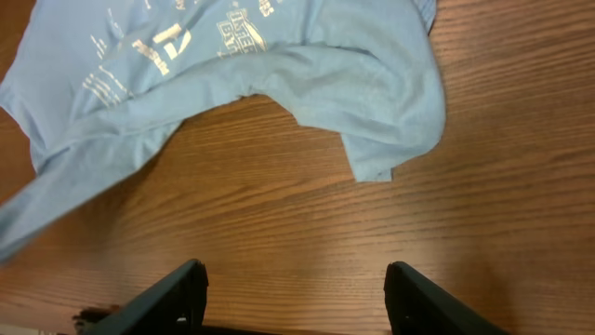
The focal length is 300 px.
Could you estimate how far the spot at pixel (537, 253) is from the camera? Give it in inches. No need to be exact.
11 inches
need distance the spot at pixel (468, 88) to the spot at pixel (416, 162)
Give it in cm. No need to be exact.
8 centimeters
